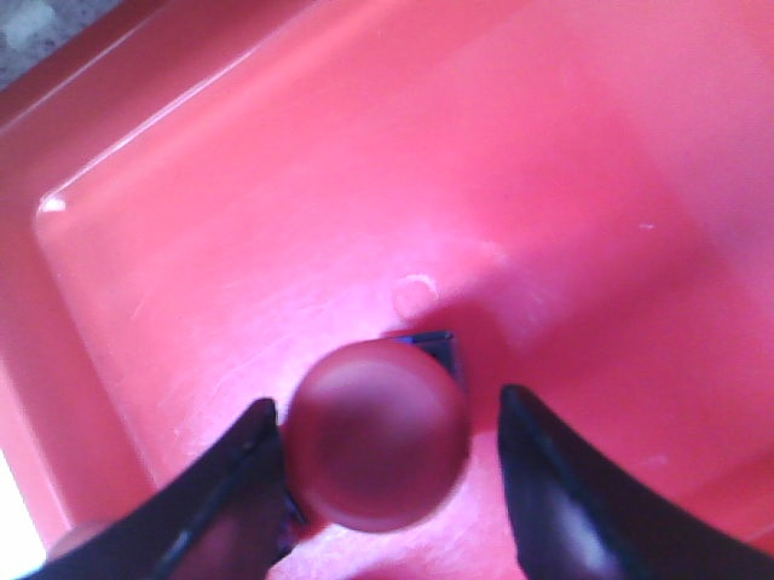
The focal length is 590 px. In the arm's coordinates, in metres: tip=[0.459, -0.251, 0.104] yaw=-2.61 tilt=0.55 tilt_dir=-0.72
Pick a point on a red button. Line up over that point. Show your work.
Red button: at (381, 436)
Where the gripper would land: (398, 439)
Gap right in the picture ≈ -0.003 m
Gap up in the picture ≈ 0.001 m
Picture right, in the arm's axes = (cos(yaw), sin(yaw)) = (cos(-2.61), sin(-2.61)) = (-0.862, -0.507)
Picture up, in the arm's axes = (-sin(yaw), cos(yaw)) = (0.507, -0.862)
Move = gap right · picture right + gap up · picture up = -0.003 · (-0.862, -0.507) + 0.001 · (0.507, -0.862) = (0.003, 0.001) m
Target = tip + move = (0.459, -0.251) + (0.003, 0.001) = (0.462, -0.250) m
Length of the move = √(0.003² + 0.001²) = 0.003 m
Lined up before moving (within 0.02 m)? 0.003 < 0.02, so yes
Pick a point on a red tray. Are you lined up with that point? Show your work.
Red tray: at (243, 181)
Where the gripper would land: (398, 439)
Gap right in the picture ≈ -0.068 m
Gap up in the picture ≈ 0.082 m
Picture right, in the arm's axes = (cos(yaw), sin(yaw)) = (cos(-2.61), sin(-2.61)) = (-0.862, -0.507)
Picture up, in the arm's axes = (-sin(yaw), cos(yaw)) = (0.507, -0.862)
Move = gap right · picture right + gap up · picture up = -0.068 · (-0.862, -0.507) + 0.082 · (0.507, -0.862) = (0.100, -0.036) m
Target = tip + move = (0.459, -0.251) + (0.100, -0.036) = (0.559, -0.287) m
Length of the move = √(0.100² + (-0.036)²) = 0.106 m
Lined up (within 0.02 m)? 0.106 ≥ 0.02, so no
